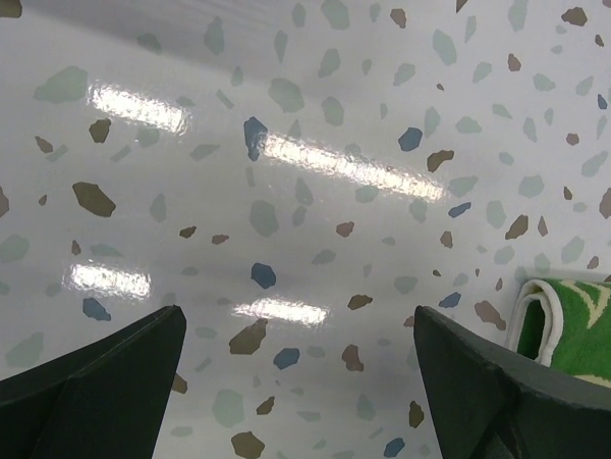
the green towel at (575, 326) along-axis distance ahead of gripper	4.8 centimeters
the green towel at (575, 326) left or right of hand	right
